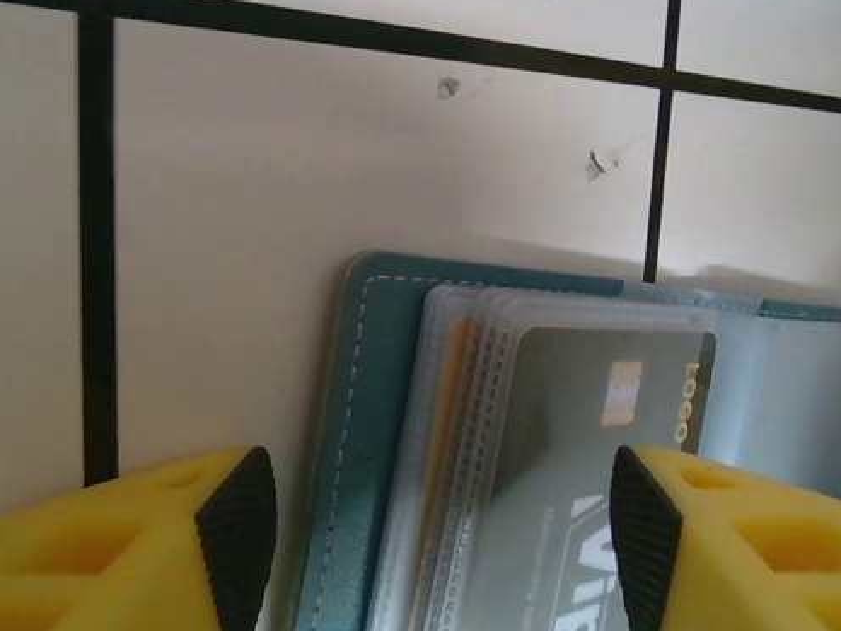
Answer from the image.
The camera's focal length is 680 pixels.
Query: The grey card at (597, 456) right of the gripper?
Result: yes
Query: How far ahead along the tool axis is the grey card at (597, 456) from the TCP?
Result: 1.1 centimeters
